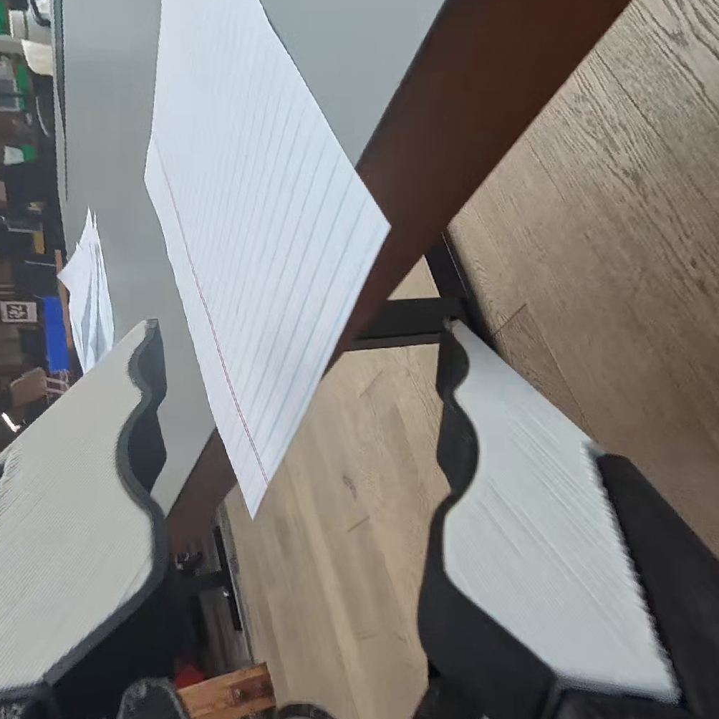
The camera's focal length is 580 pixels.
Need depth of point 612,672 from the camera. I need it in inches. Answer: That's 2.5 inches.
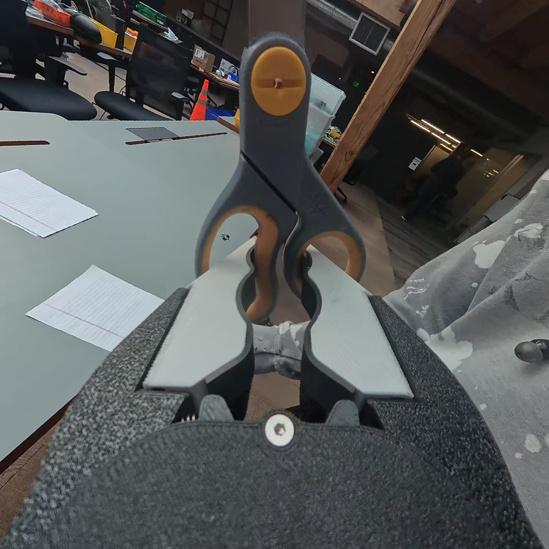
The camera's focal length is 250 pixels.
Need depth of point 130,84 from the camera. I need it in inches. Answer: That's 84.6 inches.
